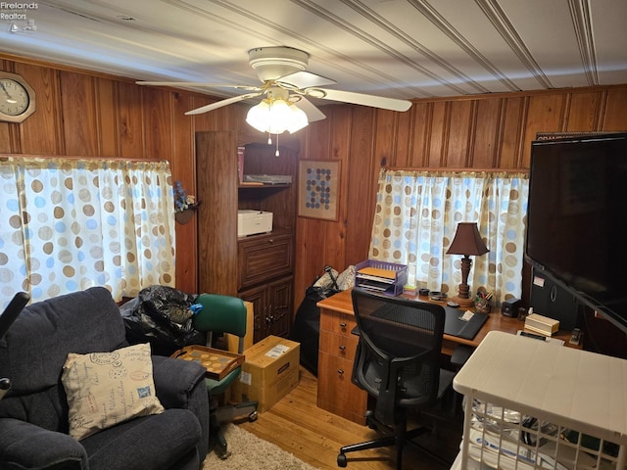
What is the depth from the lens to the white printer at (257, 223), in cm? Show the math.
Edges: (237, 223), (272, 223)
True span across the line of sight: about 29.2 cm
Apparent span = 272 - 237 = 35 px
Focal length: about 410 px
Distance from the camera = focal length * true span / apparent span = 410 * 29.2 / 35 = 342.1 cm
